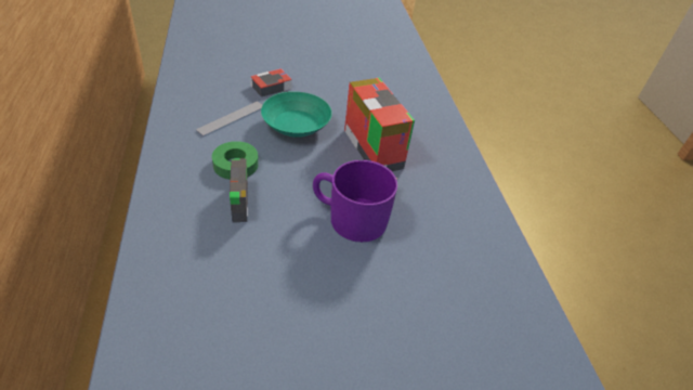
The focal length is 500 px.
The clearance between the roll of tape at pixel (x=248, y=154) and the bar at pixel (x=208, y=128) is 5.2 cm.
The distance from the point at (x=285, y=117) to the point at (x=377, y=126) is 19.2 cm.
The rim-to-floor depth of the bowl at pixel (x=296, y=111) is 2.4 cm.
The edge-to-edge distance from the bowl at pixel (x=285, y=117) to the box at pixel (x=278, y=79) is 4.7 cm.
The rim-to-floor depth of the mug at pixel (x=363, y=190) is 6.7 cm.
